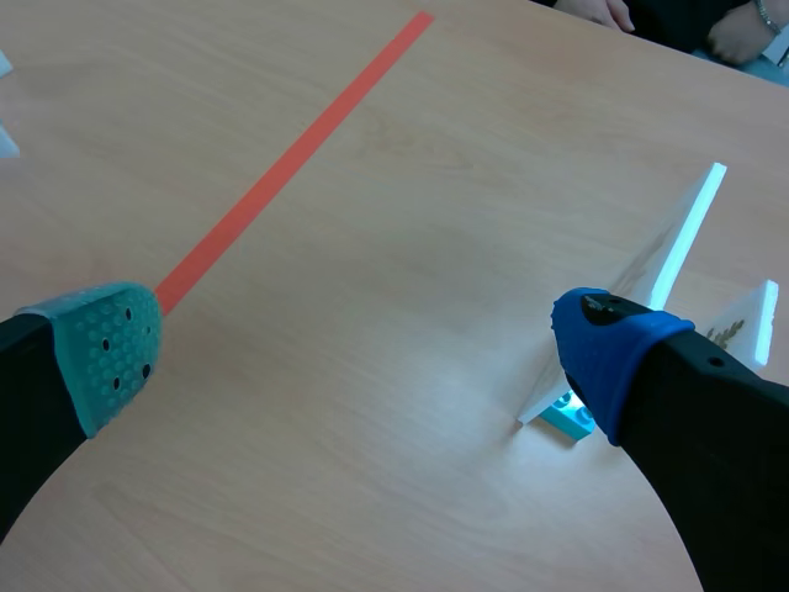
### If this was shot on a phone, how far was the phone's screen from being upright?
60°

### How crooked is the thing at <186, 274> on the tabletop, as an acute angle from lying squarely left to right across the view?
62°

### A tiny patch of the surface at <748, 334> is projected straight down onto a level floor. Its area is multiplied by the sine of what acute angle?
9°

